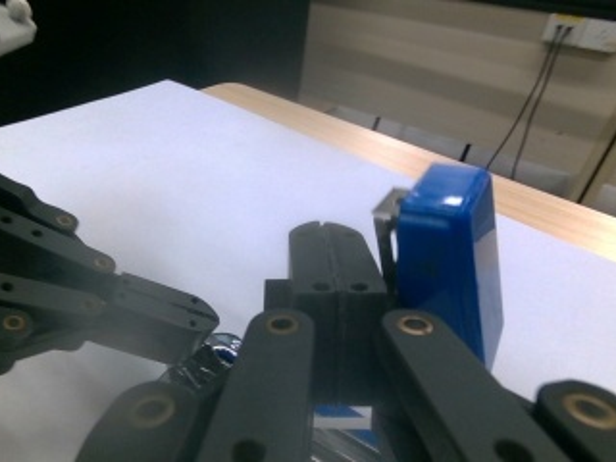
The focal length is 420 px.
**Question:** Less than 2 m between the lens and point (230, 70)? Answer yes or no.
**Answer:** Yes.

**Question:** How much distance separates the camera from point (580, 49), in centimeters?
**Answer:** 114.2 cm.

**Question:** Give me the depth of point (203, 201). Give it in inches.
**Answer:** 11.9 in.

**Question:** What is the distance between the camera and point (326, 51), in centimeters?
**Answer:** 150.4 cm.

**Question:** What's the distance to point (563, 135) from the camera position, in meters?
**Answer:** 1.268 m.

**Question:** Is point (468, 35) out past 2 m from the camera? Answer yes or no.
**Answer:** No.

